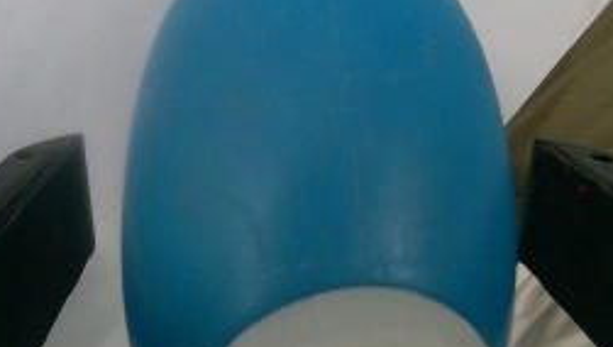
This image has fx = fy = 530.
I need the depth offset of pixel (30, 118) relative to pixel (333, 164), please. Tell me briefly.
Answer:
The range offset of pixel (30, 118) beyond pixel (333, 164) is 5.5 inches.
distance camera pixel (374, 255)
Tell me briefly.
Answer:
In this image, the depth of pixel (374, 255) is roughly 2.6 inches.
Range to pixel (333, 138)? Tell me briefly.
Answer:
Pixel (333, 138) has a depth from the camera of 2.7 inches.
